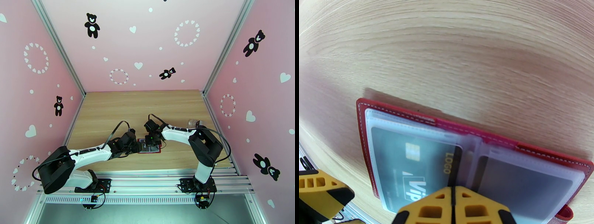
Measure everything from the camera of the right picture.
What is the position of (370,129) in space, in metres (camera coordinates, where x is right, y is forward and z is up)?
(-0.052, 0.088, -0.009)

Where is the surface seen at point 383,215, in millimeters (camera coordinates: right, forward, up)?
(-92, 157, -133)

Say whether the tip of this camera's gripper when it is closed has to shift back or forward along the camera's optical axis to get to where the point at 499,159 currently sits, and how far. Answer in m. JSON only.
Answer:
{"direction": "back", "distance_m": 0.019}

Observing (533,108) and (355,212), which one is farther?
(355,212)

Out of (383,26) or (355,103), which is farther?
(355,103)

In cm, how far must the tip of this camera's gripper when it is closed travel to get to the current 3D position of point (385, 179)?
5.2

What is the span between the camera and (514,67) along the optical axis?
63 millimetres

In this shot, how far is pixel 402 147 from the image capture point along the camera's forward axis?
0.277ft

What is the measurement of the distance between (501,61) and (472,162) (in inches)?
2.04

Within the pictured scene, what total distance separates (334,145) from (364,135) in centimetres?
9.2

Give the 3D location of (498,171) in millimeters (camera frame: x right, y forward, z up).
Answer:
(24, 73, -29)

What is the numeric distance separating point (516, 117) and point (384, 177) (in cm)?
9.6

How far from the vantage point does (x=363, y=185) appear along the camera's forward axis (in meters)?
0.143

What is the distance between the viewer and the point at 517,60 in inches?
2.42

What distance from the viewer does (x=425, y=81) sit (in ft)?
0.258

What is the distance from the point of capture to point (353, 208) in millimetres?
202

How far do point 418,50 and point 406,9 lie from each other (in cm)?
2.8

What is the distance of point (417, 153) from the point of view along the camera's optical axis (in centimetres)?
8.3

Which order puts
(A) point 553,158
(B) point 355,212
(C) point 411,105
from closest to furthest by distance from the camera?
(A) point 553,158
(C) point 411,105
(B) point 355,212

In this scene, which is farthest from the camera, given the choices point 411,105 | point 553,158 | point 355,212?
point 355,212

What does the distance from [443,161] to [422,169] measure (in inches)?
0.61

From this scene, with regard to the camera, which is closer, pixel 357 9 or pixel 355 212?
pixel 357 9

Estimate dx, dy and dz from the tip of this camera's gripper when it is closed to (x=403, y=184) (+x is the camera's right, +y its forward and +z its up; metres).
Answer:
(-0.036, 0.006, 0.001)

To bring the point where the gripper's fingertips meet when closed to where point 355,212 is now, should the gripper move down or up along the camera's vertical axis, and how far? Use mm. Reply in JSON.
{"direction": "down", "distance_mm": 145}

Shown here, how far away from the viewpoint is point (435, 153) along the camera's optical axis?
81mm

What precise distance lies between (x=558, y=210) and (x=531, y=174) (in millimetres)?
46

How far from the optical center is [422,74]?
78 millimetres
